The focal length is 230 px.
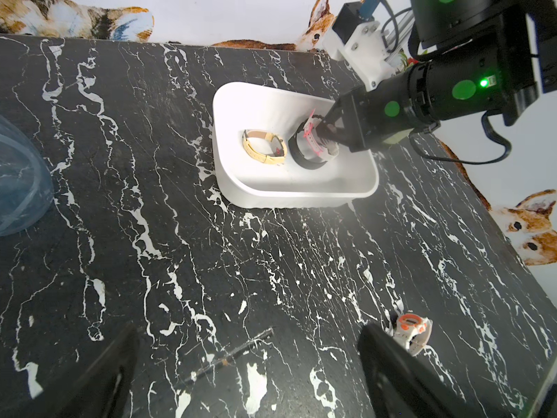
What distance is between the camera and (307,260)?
0.330 m

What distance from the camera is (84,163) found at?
244mm

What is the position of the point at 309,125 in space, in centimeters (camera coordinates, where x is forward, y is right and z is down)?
(35.0, 4.4, -11.5)

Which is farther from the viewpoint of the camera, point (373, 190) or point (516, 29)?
point (373, 190)

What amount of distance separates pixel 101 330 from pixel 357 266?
1.060 ft

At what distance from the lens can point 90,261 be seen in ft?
0.705

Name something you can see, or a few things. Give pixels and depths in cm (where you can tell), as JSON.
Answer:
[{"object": "beige watch", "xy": [264, 147], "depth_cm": 36.4}, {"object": "black watch", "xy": [305, 162], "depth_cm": 37.3}, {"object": "white storage box", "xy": [284, 187]}]

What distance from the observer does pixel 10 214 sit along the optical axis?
0.553 feet

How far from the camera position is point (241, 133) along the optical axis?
0.353 meters

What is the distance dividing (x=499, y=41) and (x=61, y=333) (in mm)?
408

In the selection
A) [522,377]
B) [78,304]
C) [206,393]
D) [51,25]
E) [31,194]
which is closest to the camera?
[31,194]

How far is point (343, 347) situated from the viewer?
1.006 feet

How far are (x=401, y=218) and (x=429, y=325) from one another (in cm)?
16.3

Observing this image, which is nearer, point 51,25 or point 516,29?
point 516,29

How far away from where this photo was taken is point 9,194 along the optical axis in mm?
159

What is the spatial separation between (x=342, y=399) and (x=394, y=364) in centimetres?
26.4

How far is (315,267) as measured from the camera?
0.331m

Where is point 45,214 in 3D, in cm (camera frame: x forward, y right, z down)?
(21.0, -23.8, 0.5)
